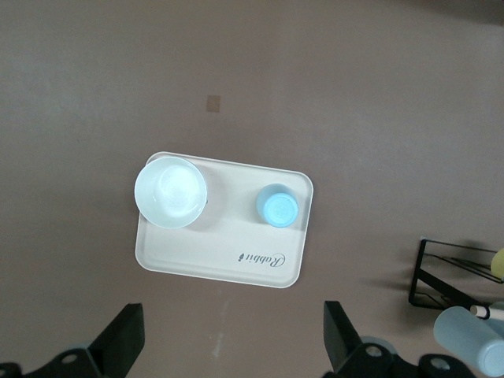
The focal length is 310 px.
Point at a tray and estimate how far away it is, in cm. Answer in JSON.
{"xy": [230, 246], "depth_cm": 57.1}
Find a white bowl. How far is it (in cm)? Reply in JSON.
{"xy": [170, 185], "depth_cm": 54.3}
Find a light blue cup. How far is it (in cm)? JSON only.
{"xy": [277, 208], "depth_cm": 48.1}
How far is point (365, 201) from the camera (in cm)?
57.1
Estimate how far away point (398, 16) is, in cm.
54.3
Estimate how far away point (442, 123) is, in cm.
56.1
